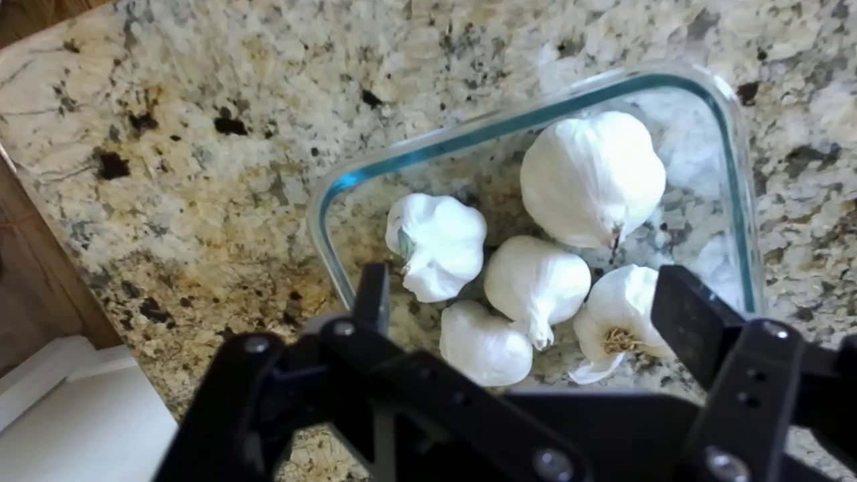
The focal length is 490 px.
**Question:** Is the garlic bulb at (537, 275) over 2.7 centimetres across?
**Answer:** yes

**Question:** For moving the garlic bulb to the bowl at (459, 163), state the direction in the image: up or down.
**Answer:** up

